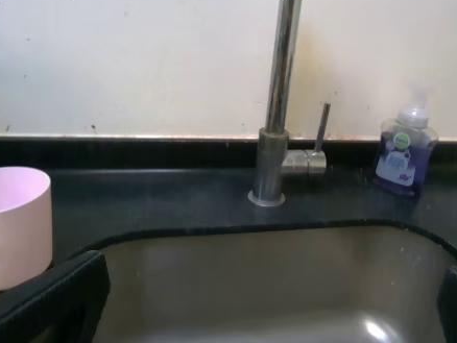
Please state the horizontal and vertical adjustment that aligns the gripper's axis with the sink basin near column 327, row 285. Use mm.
In gripper coordinates, pointing the fingers straight at the sink basin near column 327, row 285 calls for a shift of 67 millimeters right and 286 millimeters down.

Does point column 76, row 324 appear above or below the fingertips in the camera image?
In the camera image, point column 76, row 324 is below the fingertips.

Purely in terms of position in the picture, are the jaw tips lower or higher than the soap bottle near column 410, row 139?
The jaw tips are lower in the picture.

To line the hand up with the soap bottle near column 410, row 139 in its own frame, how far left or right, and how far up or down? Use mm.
The alignment correction needed for the soap bottle near column 410, row 139 in the gripper's frame is 189 millimeters right and 133 millimeters down.

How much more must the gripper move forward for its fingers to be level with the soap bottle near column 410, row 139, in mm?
In the pointing direction, the distance still to close between the jaws and the soap bottle near column 410, row 139 is 373 millimeters.

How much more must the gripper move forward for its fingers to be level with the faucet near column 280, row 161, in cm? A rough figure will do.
In the gripper's forward direction, the gap from the tips to the faucet near column 280, row 161 measures 29 centimeters.

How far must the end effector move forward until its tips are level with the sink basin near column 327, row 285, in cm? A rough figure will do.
In the pointing direction, the distance still to close between the jaws and the sink basin near column 327, row 285 is 24 centimeters.

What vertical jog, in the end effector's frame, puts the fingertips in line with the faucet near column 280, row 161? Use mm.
The gripper's vertical error to the faucet near column 280, row 161, expressed in its own frame, is 126 millimeters down.

